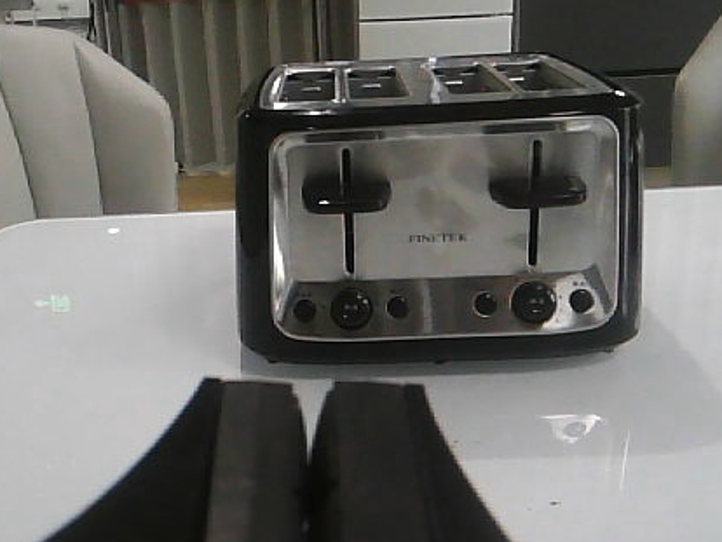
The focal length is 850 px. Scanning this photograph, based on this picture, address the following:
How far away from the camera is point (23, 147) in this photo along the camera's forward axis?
148.0cm

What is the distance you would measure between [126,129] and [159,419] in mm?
1173

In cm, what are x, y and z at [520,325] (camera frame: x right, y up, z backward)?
(10.1, -3.4, -54.9)

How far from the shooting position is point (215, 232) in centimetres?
85.8

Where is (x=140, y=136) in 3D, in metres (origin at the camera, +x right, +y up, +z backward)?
(-0.416, 0.253, -1.589)

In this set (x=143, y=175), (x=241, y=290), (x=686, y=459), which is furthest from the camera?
(x=143, y=175)

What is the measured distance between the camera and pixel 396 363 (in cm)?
57.7

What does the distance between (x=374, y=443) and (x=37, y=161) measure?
5.020ft

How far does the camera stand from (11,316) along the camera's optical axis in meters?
0.670

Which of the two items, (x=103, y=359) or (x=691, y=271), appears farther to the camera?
(x=691, y=271)

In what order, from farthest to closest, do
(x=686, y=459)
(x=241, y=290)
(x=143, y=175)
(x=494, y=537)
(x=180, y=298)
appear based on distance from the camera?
(x=143, y=175) > (x=180, y=298) > (x=241, y=290) > (x=686, y=459) > (x=494, y=537)

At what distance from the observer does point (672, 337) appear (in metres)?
0.610

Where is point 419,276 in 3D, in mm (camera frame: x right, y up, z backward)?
(37, -3, -549)

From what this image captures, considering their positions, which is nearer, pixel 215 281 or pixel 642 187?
pixel 642 187

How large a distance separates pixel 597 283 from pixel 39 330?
1.335 ft

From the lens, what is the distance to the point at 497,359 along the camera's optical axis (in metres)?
0.578

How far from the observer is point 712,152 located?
1664 mm

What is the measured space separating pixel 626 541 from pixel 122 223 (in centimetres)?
63.7

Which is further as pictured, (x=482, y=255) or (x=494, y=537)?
(x=482, y=255)

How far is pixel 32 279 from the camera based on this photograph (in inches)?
29.41

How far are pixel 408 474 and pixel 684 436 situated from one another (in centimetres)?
43.7

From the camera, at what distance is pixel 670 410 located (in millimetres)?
517

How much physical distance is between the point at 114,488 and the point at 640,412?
1.547ft
